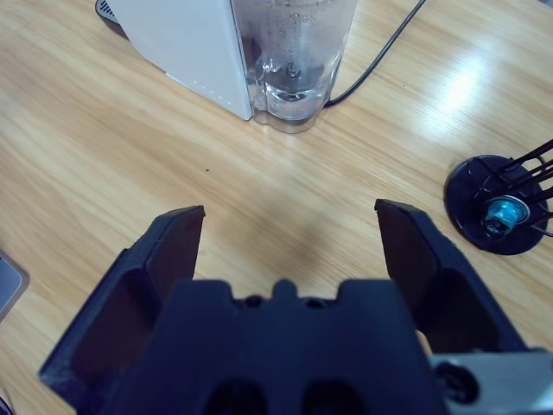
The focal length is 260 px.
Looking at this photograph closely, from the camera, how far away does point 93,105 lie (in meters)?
0.31

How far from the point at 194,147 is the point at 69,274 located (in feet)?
0.60

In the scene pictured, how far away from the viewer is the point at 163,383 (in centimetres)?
4.2

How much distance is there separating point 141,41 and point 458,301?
0.37 meters

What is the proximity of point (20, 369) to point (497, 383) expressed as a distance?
0.37 m

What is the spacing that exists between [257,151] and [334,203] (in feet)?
0.34

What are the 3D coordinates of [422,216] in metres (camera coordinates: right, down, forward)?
(0.050, -0.001, 0.093)

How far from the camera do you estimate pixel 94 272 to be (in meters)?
0.26

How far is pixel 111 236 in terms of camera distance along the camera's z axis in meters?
0.27

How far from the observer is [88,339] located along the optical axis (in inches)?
2.22

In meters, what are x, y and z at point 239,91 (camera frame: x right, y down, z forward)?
(-0.043, -0.127, 0.253)

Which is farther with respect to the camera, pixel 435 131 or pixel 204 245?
pixel 435 131

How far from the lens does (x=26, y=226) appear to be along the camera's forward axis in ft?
0.88

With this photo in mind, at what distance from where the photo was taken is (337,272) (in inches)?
10.14

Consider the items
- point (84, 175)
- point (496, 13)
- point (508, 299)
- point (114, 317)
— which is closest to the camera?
point (114, 317)

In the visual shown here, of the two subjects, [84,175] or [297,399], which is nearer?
[297,399]

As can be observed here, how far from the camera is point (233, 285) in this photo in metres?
0.25

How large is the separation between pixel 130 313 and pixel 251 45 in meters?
0.21

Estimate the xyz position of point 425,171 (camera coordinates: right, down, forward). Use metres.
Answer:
(0.158, -0.054, 0.286)

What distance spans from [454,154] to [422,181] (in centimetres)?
5.3

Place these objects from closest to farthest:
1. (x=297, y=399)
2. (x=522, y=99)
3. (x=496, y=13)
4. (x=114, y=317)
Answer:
1. (x=297, y=399)
2. (x=114, y=317)
3. (x=522, y=99)
4. (x=496, y=13)

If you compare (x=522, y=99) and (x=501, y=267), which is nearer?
(x=501, y=267)

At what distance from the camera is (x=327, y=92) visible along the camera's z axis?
0.902 feet
